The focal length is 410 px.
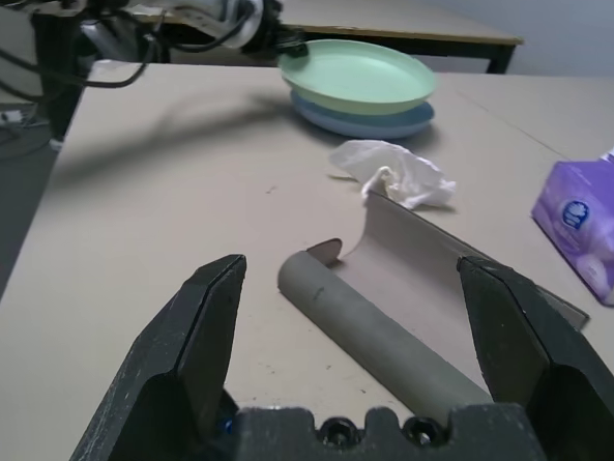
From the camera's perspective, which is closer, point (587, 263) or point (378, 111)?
point (587, 263)

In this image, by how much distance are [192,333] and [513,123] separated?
65.4 centimetres

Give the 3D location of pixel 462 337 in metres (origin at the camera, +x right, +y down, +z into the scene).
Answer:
(0.097, 0.067, 0.255)

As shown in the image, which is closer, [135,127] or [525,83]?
[135,127]

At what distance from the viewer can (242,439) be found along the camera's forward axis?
0.057 meters

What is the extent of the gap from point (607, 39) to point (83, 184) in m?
1.739

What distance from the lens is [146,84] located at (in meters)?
0.552

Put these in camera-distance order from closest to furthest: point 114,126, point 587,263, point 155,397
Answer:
point 155,397 → point 587,263 → point 114,126

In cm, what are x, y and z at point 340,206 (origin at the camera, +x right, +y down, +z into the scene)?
(2.9, -2.2, 36.5)

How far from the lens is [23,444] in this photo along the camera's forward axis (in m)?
0.175

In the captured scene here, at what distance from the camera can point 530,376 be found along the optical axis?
0.082 m

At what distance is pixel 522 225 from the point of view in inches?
14.91

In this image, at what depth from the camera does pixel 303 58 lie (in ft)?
1.733

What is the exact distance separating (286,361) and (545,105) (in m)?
0.732

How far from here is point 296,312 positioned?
0.258 m

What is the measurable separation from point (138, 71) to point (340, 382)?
1.704 ft

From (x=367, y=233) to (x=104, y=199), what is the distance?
0.689 ft

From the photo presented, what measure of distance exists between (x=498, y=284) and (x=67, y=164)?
375mm

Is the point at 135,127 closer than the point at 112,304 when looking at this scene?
No

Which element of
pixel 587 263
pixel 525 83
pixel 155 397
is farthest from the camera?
pixel 525 83

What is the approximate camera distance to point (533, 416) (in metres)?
0.081

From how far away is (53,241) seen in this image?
280 mm

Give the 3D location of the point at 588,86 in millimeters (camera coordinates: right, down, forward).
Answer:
(629, -321, 907)
